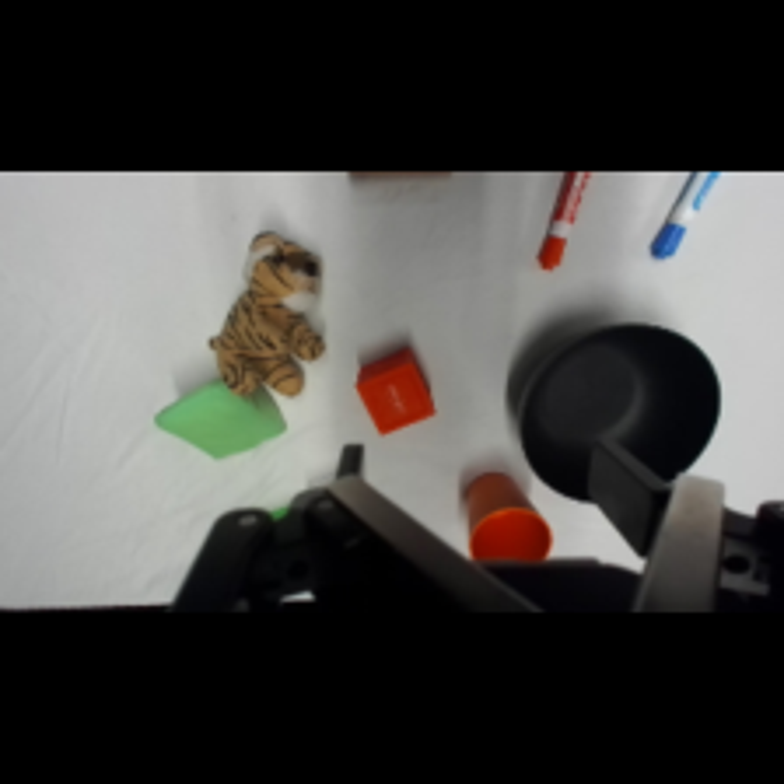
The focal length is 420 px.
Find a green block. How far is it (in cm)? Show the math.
Pixel: (218, 421)
Endpoints: (184, 439), (272, 395)
Apparent size = √((272 − 184)² + (439 − 395)²) = 98 px
Real size ≈ 9.2 cm
Depth = focal length × real size / apparent size = 420 × 9.2 / 98 = 39.4 cm
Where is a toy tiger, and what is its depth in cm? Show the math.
Pixel: (260, 337)
Endpoints: (246, 394), (306, 252)
Apparent size = √((306 − 246)² + (394 − 252)²) = 154 px
Real size ≈ 13.2 cm
Depth = focal length × real size / apparent size = 420 × 13.2 / 154 = 36.0 cm
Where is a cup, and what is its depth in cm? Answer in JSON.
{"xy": [505, 526], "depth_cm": 45.5}
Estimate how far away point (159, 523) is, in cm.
49.8
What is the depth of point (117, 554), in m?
0.51
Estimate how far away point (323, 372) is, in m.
0.43
